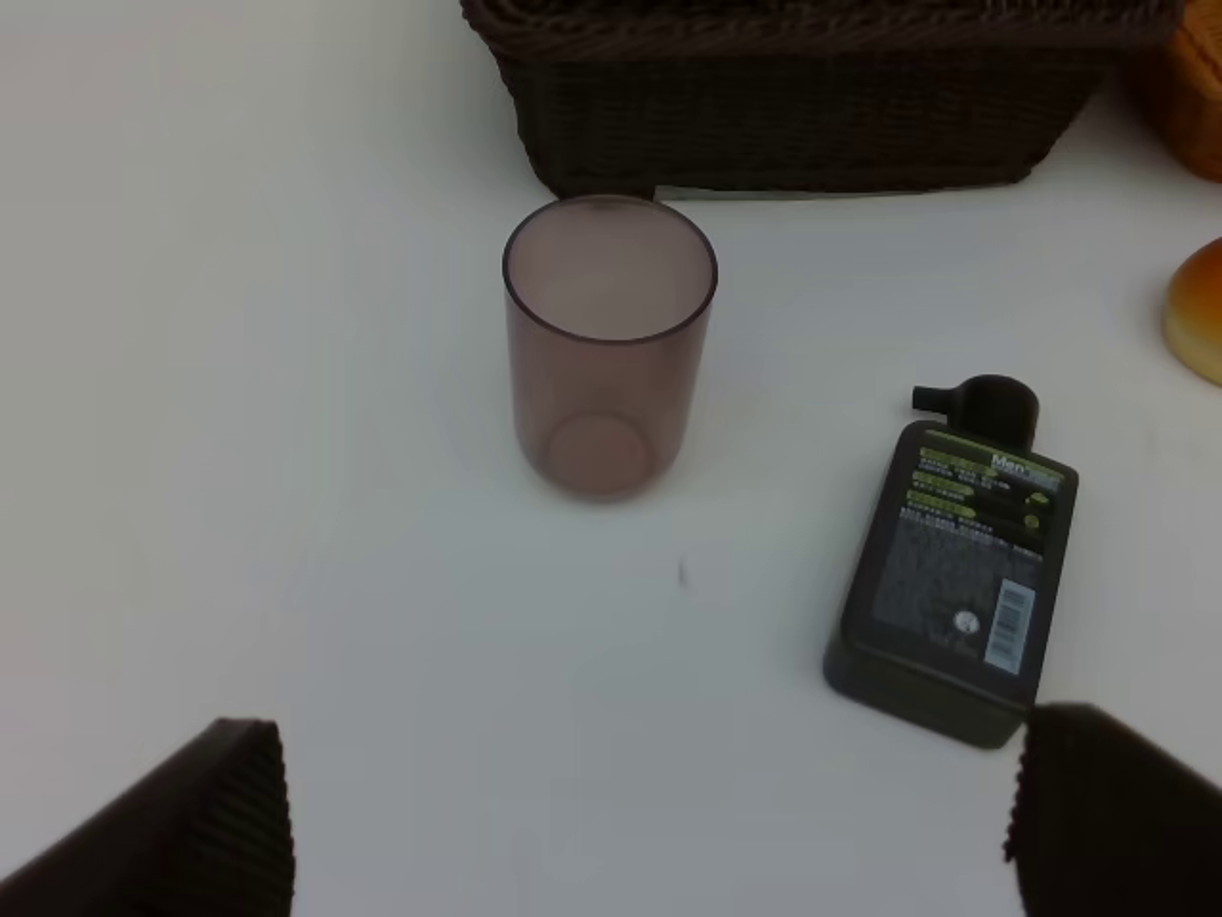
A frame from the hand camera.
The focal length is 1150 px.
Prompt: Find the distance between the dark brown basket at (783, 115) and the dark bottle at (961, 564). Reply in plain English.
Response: Straight-line distance, the dark brown basket to the dark bottle: 0.209 metres.

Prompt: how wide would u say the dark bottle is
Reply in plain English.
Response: The dark bottle measures 0.064 metres across.

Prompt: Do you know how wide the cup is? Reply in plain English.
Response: The real-world width of the cup is close to 0.064 metres.

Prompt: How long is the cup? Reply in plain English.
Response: In the real world, the longest dimension of the cup is about 0.111 metres.

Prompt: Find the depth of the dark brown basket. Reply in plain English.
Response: From the viewpoint of this photo, the dark brown basket is 0.486 metres away.

